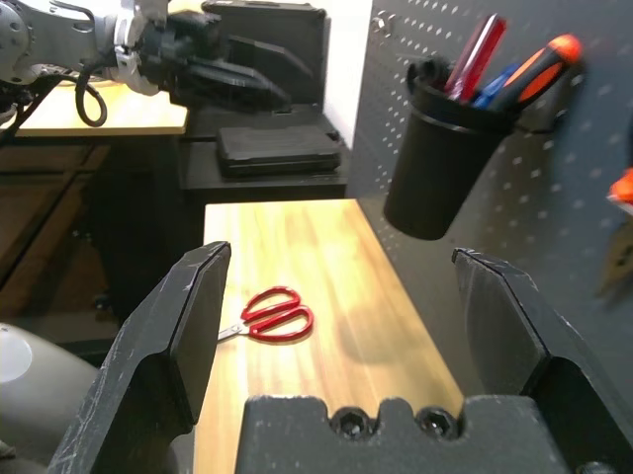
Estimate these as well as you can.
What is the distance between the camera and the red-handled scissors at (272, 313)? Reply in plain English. Seen from the camera, the red-handled scissors at (272, 313) lies at a depth of 51.5 cm.
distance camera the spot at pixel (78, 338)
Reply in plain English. Relative to the camera, the spot at pixel (78, 338) sits at a depth of 118.2 cm.
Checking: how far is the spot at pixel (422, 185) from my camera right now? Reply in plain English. Seen from the camera, the spot at pixel (422, 185) lies at a depth of 30.4 cm.
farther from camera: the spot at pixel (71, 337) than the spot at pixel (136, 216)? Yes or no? Yes
